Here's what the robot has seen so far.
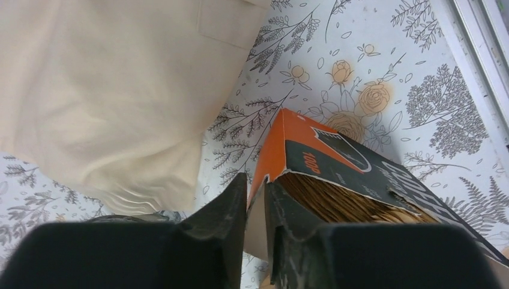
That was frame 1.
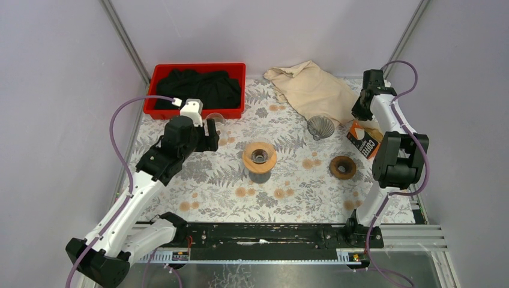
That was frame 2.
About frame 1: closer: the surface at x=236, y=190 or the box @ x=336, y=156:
The surface at x=236, y=190.
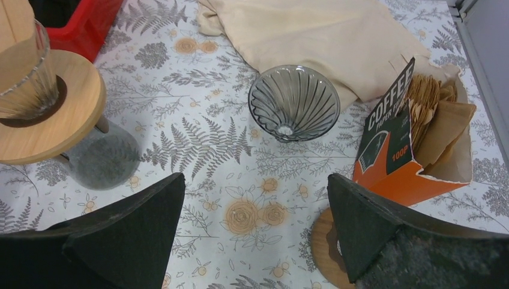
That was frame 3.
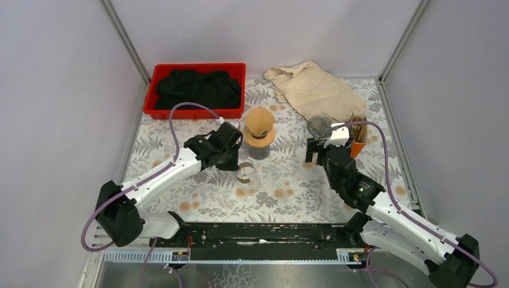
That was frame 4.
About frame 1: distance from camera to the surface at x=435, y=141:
24 centimetres.
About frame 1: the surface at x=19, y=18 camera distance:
19 centimetres.
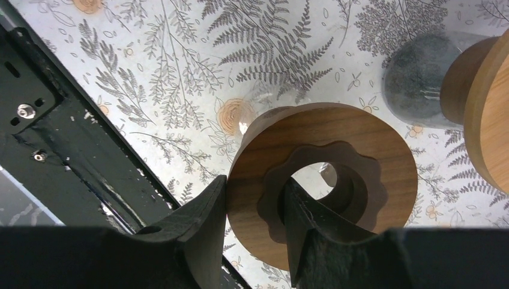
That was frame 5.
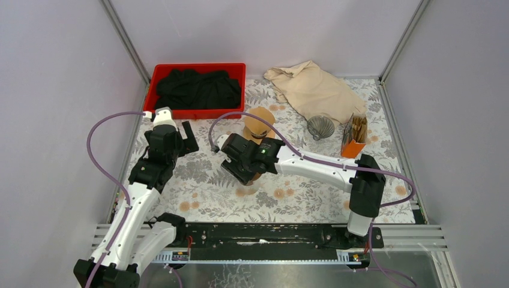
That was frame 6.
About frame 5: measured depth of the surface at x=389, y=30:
24 centimetres.
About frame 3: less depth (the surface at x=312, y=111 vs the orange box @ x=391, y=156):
The orange box @ x=391, y=156.
